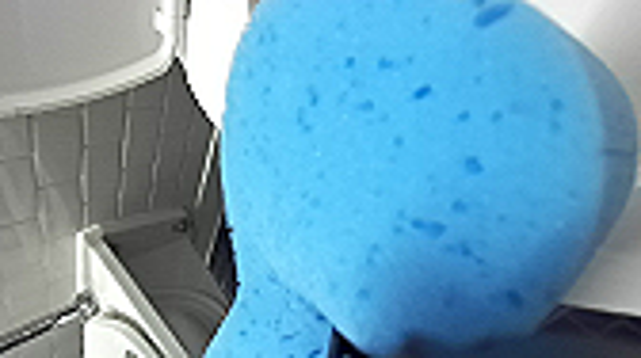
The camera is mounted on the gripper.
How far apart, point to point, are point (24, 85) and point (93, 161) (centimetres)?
approx. 45.7 centimetres
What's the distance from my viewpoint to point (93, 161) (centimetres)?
approx. 69.1 centimetres
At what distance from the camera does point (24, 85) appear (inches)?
approx. 11.2 inches
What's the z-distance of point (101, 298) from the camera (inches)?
approx. 31.5 inches
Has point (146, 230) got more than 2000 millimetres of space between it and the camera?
no
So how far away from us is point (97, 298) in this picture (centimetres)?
approx. 81.5 centimetres
